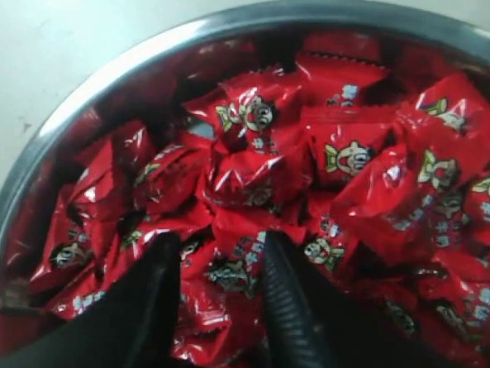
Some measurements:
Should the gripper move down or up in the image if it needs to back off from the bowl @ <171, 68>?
down
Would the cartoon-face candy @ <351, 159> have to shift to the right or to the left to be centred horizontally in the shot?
left
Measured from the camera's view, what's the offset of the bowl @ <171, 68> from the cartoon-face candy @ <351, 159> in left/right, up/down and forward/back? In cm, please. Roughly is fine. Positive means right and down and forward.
(-6, -3, 1)
